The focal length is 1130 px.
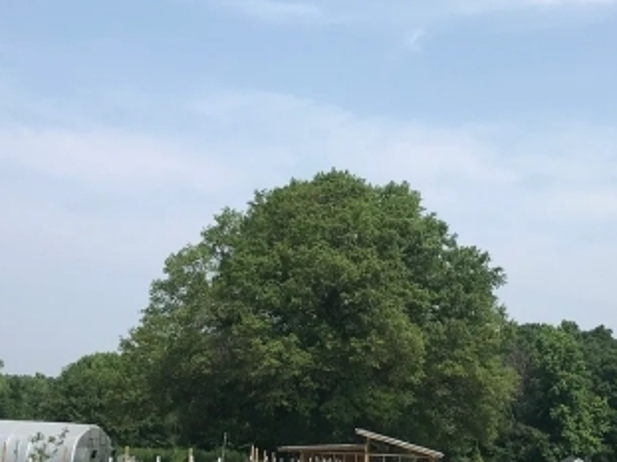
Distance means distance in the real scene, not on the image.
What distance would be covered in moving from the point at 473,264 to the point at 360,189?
25.2 ft

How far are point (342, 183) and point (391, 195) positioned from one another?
4009mm

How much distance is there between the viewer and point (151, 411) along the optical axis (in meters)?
57.8

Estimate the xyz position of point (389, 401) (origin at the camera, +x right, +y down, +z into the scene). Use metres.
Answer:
(3.84, 8.08, 52.91)

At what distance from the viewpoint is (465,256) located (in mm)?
60495

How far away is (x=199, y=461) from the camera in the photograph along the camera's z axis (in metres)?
56.1

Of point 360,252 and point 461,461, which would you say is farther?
point 461,461

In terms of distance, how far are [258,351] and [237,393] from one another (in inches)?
223

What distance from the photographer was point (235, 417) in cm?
5686

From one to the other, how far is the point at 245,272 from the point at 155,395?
8264 mm

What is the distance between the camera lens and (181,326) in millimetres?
56186

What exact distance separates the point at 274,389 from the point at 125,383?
10.7 m

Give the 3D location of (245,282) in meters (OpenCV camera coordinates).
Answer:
(-2.95, 2.43, 53.06)

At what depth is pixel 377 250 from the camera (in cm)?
5561

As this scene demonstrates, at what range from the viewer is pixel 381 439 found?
4818 cm

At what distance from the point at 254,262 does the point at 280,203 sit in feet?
15.6

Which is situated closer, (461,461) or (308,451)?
(308,451)

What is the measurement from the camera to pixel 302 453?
5047cm

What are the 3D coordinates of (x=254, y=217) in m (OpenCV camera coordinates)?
(-2.68, -0.68, 57.49)

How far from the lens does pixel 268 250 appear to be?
54.8m
